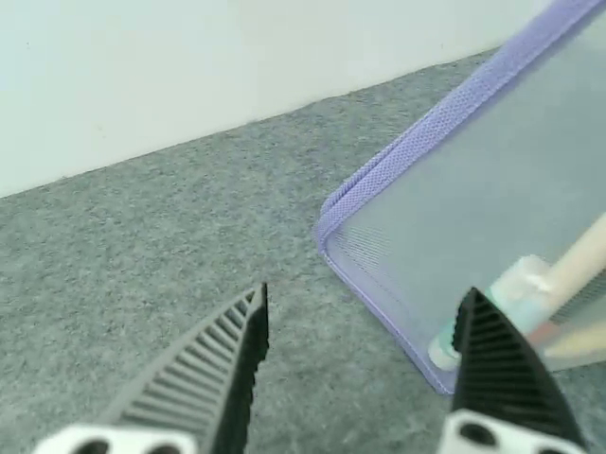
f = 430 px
Can you tell how far the spot at (264,51) is from the camera? -> 48.0 cm
Can you tell how far the spot at (193,307) is from the camera? -> 30.5 cm
Can you tell how far the spot at (76,22) is from the camera? -> 38.2 cm
Can you tell how far the spot at (134,192) is from the camera? -> 41.9 cm
Can you tell how far the spot at (395,416) is from the camera? -> 23.7 cm
Can you tell how far the spot at (22,382) is from the camera? -> 26.7 cm
I'd like to know the distance between the spot at (134,192) and the spot at (76,22). -> 15.8 cm
